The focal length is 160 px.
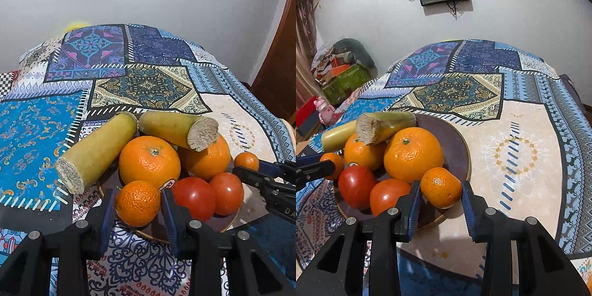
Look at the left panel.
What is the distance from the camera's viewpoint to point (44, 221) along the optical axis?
130 mm

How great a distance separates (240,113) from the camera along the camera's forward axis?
30.8 centimetres

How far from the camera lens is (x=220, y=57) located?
1467 mm

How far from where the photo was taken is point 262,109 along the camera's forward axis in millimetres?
323

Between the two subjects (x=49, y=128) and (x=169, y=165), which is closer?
(x=169, y=165)

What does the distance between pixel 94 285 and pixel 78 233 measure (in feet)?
0.285

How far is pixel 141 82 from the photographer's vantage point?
0.348 metres

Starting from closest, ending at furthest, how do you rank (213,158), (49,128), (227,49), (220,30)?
1. (213,158)
2. (49,128)
3. (220,30)
4. (227,49)

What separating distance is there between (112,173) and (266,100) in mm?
2206

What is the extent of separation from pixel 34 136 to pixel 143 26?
1.887 ft

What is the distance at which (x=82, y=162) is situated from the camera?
12.0 cm

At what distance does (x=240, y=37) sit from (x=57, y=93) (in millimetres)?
1900

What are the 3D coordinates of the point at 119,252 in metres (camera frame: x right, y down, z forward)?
(-0.025, 0.095, 0.125)

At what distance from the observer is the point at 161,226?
0.143 meters

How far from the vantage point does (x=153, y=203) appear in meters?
0.120

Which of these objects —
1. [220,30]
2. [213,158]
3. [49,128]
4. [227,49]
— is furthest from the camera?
[227,49]

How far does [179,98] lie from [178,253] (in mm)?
312

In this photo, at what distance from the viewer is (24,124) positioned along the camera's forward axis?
0.215 meters

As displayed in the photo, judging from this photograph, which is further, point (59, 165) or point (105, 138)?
point (105, 138)

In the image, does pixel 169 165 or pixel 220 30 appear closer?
pixel 169 165

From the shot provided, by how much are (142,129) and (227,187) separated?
12.8 cm

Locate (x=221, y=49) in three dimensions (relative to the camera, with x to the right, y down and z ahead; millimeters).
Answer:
(788, -1041, 1382)

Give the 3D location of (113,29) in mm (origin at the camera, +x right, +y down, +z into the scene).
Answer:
(-107, -393, 424)
